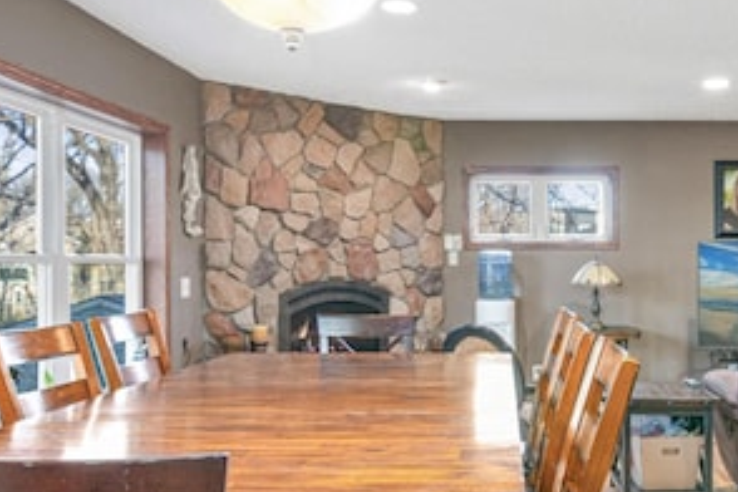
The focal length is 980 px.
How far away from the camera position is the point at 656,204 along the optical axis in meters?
7.84

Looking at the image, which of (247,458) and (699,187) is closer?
(247,458)

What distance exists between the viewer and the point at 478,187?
8.04m

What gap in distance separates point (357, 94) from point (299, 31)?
16.4 ft

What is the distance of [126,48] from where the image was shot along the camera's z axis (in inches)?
215

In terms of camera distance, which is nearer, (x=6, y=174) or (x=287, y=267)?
(x=6, y=174)

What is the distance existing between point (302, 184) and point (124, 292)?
172 cm

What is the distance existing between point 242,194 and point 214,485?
5.98 metres

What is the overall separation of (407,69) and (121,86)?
163 centimetres

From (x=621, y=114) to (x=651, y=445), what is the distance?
3546 mm

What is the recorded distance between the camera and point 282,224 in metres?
7.13

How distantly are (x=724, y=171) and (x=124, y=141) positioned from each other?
465 cm

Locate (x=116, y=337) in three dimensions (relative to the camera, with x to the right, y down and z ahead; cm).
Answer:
(-76, 29, 311)

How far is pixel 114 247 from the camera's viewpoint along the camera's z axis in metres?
5.78

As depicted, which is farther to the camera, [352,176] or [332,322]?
[352,176]

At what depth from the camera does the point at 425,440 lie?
6.08ft

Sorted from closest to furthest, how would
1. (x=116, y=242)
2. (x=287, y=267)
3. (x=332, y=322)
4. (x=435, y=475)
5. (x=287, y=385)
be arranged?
(x=435, y=475)
(x=287, y=385)
(x=332, y=322)
(x=116, y=242)
(x=287, y=267)

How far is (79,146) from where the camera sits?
5347mm

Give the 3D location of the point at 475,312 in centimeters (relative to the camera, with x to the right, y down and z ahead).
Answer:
(86, 54, 787)

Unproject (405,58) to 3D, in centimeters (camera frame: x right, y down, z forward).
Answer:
(22, -105, 572)

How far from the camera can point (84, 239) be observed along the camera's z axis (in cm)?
537

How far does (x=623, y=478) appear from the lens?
4628 millimetres

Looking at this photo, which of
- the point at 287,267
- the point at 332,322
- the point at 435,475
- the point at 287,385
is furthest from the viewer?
the point at 287,267
